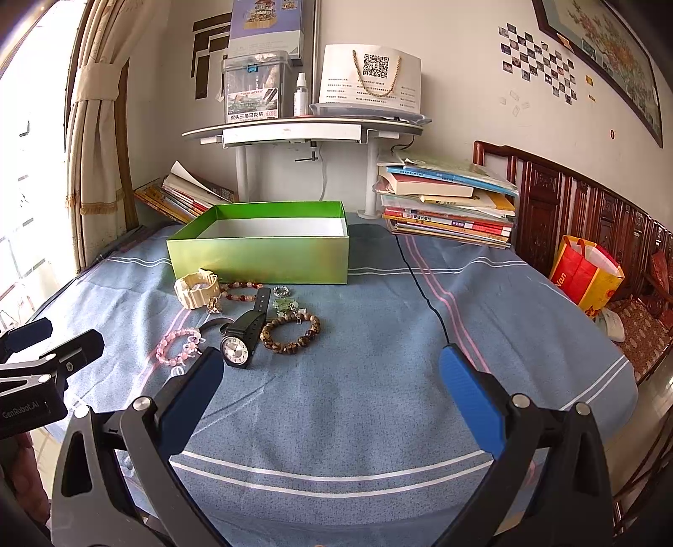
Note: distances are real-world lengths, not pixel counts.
The vector from pixel (321, 76) to pixel (190, 386) has a length of 0.68 metres.
The z-distance from the camera to pixel (321, 76) is 0.50 metres.
In terms of distance to the camera, between pixel (526, 291) and pixel (410, 332) the larger belongs to pixel (526, 291).
Looking at pixel (190, 386) and pixel (210, 156), the one further back is pixel (210, 156).
Pixel (358, 426) lies at roughly 0.18 metres from the camera.
The scene depth at pixel (391, 213) is 0.54 metres.
From pixel (358, 426) to pixel (391, 213) it is 0.45 metres.
